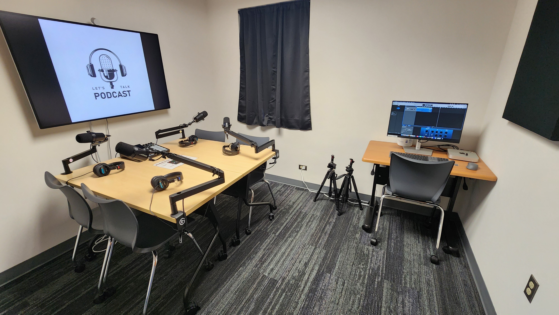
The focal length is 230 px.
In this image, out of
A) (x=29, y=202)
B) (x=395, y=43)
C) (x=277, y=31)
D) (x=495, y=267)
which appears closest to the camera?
(x=495, y=267)

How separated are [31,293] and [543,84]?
384 centimetres

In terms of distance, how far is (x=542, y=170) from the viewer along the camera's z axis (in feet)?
4.15

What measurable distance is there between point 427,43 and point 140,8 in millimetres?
3078

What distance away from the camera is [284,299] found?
1.69 metres

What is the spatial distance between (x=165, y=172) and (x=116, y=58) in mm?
1407

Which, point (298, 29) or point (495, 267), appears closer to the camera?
point (495, 267)

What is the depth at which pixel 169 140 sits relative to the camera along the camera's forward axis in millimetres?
3092

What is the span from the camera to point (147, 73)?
8.61 ft

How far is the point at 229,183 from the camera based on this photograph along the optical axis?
171cm

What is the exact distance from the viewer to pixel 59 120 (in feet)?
6.49

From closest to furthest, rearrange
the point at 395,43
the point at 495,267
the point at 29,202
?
the point at 495,267, the point at 29,202, the point at 395,43

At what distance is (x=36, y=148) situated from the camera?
75.7 inches

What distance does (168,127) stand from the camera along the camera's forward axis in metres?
3.04

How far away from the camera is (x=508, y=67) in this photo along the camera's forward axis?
1.88 meters

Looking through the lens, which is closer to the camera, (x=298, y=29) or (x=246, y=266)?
(x=246, y=266)

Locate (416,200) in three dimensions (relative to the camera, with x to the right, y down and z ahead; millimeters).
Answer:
(1258, 398, 2076)

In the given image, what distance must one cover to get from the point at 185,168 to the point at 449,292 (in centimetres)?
234

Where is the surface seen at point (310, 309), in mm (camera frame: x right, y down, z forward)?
(221, 1084, 1611)

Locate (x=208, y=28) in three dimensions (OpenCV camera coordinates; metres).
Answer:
(-1.05, -1.91, 3.34)

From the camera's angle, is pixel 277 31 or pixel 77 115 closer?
pixel 77 115

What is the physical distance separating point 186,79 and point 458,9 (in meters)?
3.15

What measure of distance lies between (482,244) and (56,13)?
401cm
